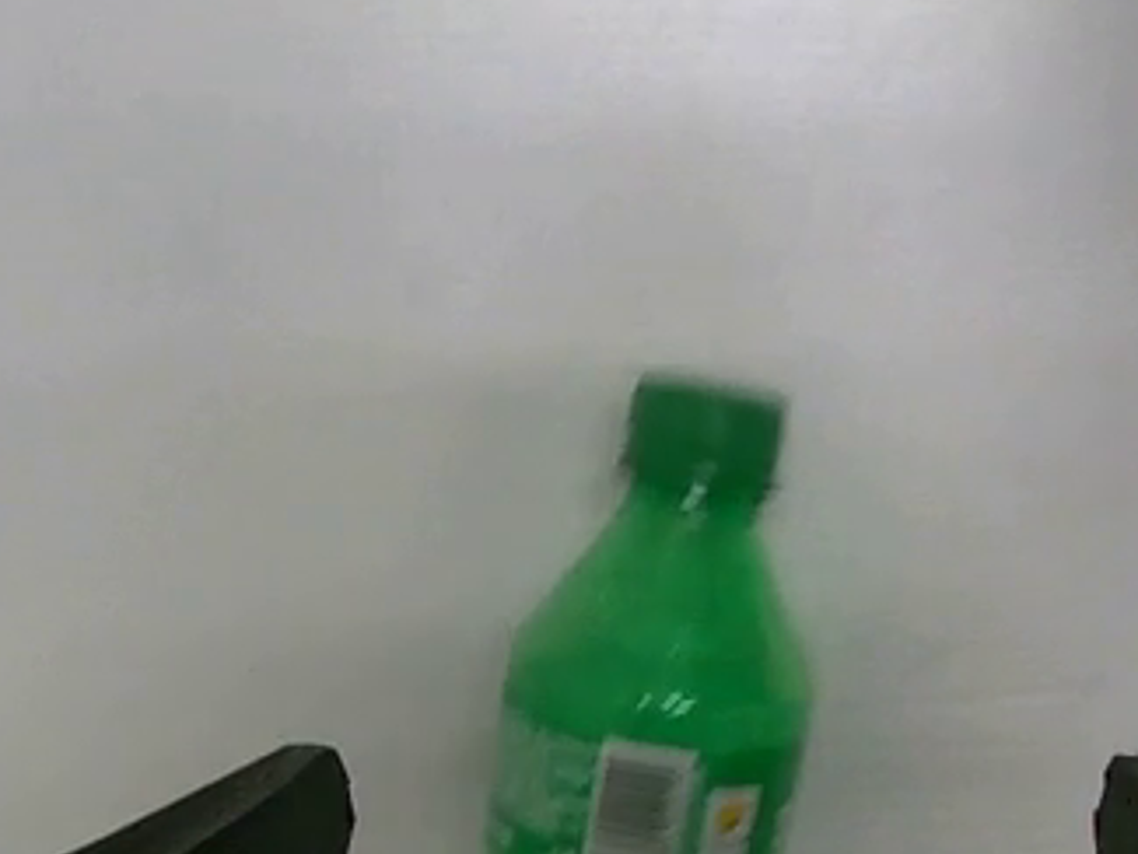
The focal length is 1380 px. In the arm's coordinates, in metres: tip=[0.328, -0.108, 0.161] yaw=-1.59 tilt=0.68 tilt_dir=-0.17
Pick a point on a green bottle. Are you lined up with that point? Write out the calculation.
Green bottle: at (656, 687)
Where the gripper would land if lowered vertically: (675, 607)
Gap right in the picture: about -0.004 m
Gap up in the picture: about -0.013 m
Picture right, in the arm's axes = (cos(yaw), sin(yaw)) = (cos(-1.59), sin(-1.59)) = (-0.019, -1.000)
Picture up, in the arm's axes = (-sin(yaw), cos(yaw)) = (1.000, -0.019)
Move = gap right * picture right + gap up * picture up = -0.004 * (-0.019, -1.000) + (-0.013) * (1.000, -0.019) = (-0.013, 0.004) m
Goal = tip + move = (0.328, -0.108) + (-0.013, 0.004) = (0.315, -0.104) m
Length of the move = sqrt((-0.013)^2 + 0.004^2) = 0.014 m
Lined up (within 0.02 m)? 0.014 < 0.02, so yes
